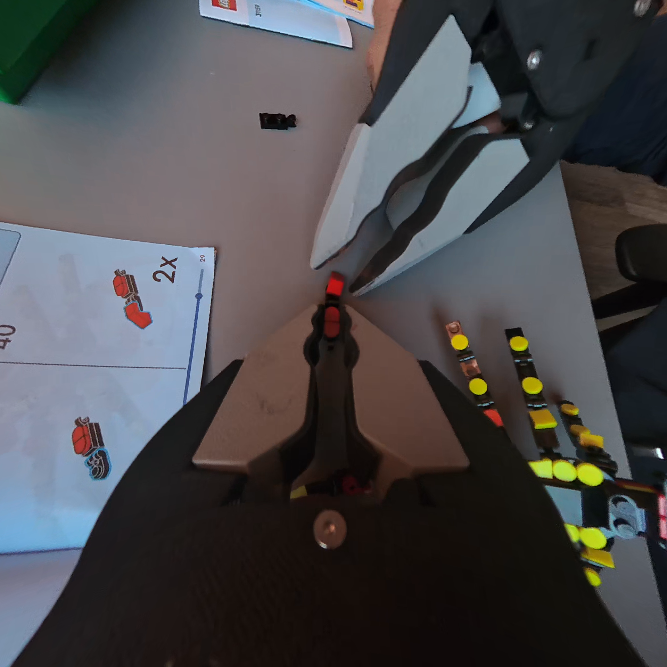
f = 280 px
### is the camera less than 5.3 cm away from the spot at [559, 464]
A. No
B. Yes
A. No

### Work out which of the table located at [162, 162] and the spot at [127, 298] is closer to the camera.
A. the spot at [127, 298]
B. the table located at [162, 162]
A. the spot at [127, 298]

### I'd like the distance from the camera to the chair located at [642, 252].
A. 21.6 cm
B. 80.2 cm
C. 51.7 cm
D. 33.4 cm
D. 33.4 cm

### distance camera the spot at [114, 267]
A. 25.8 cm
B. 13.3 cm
B. 13.3 cm

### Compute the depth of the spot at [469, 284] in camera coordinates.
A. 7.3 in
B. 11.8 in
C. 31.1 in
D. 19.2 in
A. 7.3 in

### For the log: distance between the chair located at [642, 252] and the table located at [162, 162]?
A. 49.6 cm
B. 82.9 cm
A. 49.6 cm

